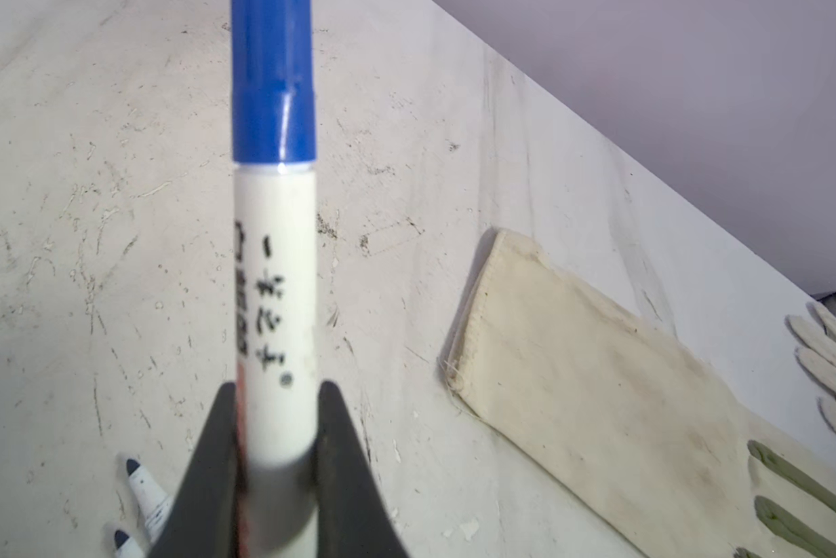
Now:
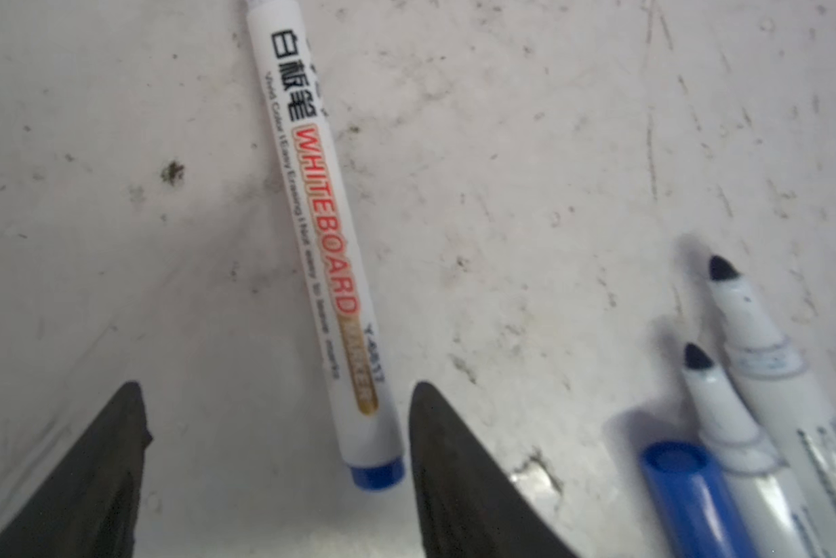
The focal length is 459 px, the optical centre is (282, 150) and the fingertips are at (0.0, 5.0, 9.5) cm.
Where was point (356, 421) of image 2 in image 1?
out of view
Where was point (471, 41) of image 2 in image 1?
out of view
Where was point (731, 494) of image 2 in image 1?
out of view
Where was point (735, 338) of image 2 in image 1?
[143, 512]
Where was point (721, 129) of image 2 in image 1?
[139, 374]
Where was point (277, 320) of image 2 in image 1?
out of view
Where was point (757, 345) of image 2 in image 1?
[149, 511]
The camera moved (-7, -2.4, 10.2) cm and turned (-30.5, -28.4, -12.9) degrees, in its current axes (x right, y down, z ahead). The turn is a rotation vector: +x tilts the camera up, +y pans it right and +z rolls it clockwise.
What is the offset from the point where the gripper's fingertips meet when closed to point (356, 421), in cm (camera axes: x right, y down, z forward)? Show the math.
Match in image 1: out of view, so can't triangulate
Depth ≈ 9.9 cm
Right of the camera ≈ 1.6 cm
Down from the camera ≈ 5.5 cm
From the fingertips = (right, down, depth) - fingertips = (1.6, 5.5, 9.9) - (0.0, 5.0, 9.5) = (1.6, 0.5, 0.4) cm
Between the fingers? yes
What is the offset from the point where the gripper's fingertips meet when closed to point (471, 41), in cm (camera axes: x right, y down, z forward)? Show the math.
Match in image 1: out of view, so can't triangulate
Depth ≈ 11.8 cm
Right of the camera ≈ 4.9 cm
Down from the camera ≈ -2.6 cm
From the fingertips = (right, down, depth) - fingertips = (4.9, -2.6, 11.8) - (0.0, 5.0, 9.5) = (4.9, -7.6, 2.3) cm
Between the fingers? no
